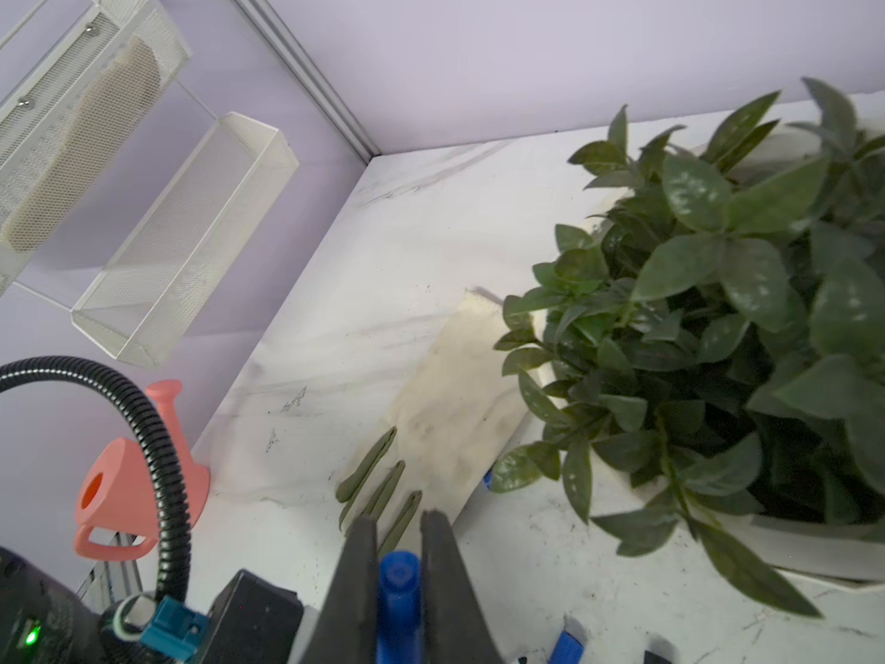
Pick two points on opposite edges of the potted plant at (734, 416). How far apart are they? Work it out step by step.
Actual size ≈ 13.6 cm
Endpoints: (734, 111), (734, 586)
Apparent size = 586 - 111 = 475 px
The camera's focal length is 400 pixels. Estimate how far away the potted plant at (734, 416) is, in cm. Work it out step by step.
Depth = focal length · actual size / apparent size = 400 · 13.6 / 475 = 11.5 cm
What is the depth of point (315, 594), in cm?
36.6
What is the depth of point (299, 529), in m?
0.414
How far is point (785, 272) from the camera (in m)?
0.101
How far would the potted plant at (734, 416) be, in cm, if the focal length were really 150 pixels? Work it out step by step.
Depth = focal length · actual size / apparent size = 150 · 13.6 / 475 = 4.3 cm
